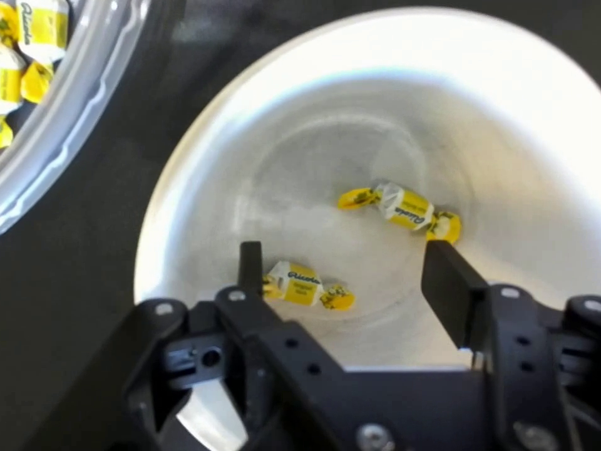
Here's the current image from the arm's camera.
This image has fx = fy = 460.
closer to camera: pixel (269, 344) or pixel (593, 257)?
pixel (269, 344)
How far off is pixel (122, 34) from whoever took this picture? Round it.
13 centimeters
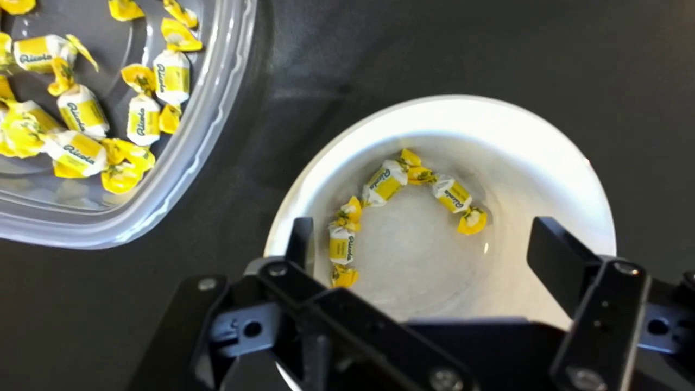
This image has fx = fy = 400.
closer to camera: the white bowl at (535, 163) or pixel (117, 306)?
the white bowl at (535, 163)
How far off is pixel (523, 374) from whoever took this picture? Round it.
8 centimeters
